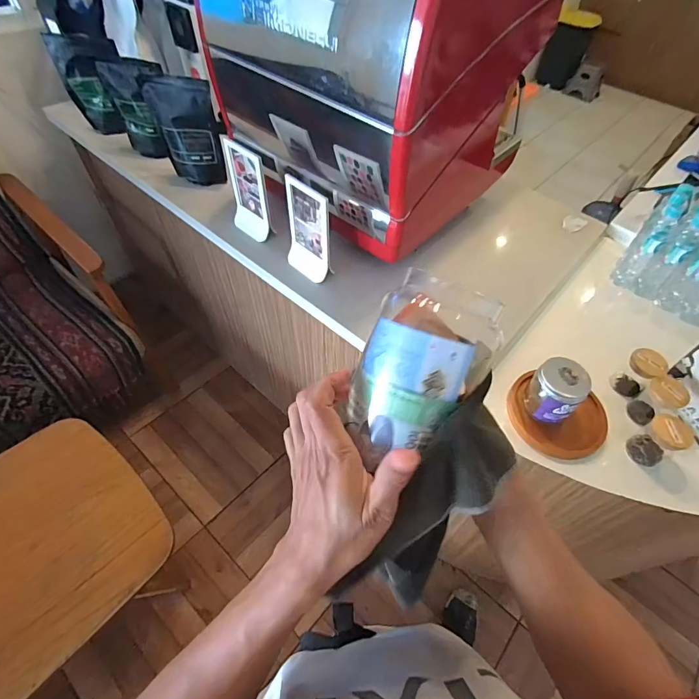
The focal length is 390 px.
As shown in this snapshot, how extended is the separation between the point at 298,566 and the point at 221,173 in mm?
1088

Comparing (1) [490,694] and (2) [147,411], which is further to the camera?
(2) [147,411]

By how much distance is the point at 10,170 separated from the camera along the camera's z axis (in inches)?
63.63

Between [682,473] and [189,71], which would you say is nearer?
[682,473]

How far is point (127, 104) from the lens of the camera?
43.82 inches

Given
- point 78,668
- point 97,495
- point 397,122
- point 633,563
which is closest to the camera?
point 397,122

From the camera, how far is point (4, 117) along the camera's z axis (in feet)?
5.052

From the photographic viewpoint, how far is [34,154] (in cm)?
162.6

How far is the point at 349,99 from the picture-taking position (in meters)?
0.665

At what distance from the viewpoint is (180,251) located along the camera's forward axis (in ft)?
4.587

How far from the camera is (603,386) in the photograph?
2.612 ft

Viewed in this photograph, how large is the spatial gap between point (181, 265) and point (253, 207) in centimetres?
64.1

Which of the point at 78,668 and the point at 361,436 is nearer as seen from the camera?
the point at 361,436

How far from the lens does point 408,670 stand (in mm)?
304

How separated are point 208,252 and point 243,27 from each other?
602 millimetres

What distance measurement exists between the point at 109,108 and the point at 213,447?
48.36 inches

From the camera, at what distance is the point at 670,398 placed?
67.6 cm

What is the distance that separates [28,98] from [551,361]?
2003 millimetres

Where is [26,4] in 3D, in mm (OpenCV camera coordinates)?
(-1086, -1165, 1421)

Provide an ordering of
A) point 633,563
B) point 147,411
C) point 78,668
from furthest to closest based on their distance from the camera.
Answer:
point 147,411 > point 633,563 > point 78,668

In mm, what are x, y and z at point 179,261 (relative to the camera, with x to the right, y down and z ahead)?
(-606, -314, 1457)

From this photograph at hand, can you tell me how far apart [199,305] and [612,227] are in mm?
1452

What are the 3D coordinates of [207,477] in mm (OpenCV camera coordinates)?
(-522, 479, 1478)
